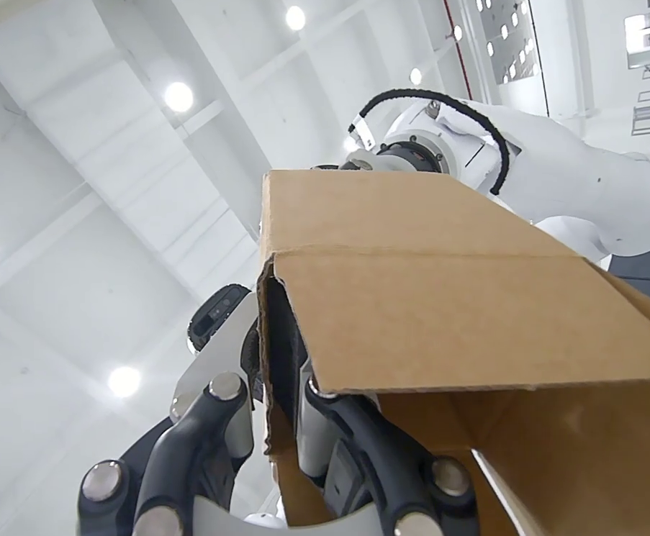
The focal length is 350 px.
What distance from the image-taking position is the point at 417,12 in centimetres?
561.7

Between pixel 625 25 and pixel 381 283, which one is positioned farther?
pixel 625 25

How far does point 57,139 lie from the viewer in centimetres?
248.0

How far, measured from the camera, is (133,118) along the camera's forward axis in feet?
9.200

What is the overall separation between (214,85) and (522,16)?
552.8 centimetres

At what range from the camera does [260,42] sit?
4053 millimetres

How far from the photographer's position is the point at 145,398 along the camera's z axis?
3175 millimetres

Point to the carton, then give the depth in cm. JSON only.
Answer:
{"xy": [427, 291], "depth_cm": 10.8}

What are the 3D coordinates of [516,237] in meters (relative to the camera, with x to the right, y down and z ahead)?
(0.076, -0.012, 0.145)

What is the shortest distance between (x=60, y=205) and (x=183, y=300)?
132.0 cm

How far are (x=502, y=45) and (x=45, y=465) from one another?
8.787 metres

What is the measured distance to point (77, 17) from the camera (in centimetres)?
248.9

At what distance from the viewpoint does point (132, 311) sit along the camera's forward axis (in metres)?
3.076

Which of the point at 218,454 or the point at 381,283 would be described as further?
the point at 381,283

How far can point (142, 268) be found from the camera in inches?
123.05

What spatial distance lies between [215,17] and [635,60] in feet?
21.529

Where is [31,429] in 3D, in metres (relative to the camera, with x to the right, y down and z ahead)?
(-2.549, 1.385, 2.589)
